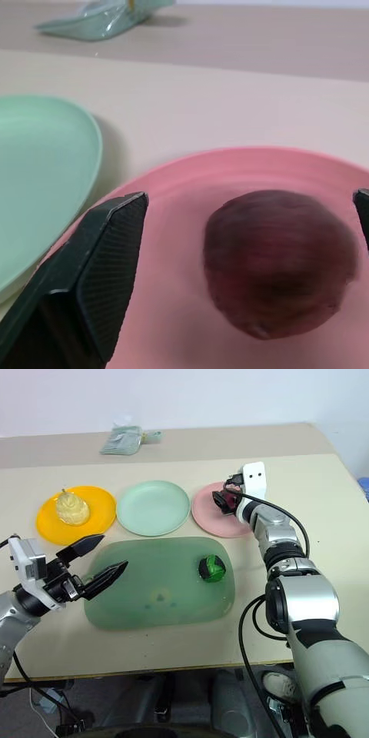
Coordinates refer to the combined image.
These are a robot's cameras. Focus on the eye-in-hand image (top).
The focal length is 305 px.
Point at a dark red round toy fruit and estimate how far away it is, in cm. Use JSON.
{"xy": [278, 260], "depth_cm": 10.3}
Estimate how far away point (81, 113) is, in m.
0.220
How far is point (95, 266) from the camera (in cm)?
6.4
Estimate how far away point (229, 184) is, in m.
0.181
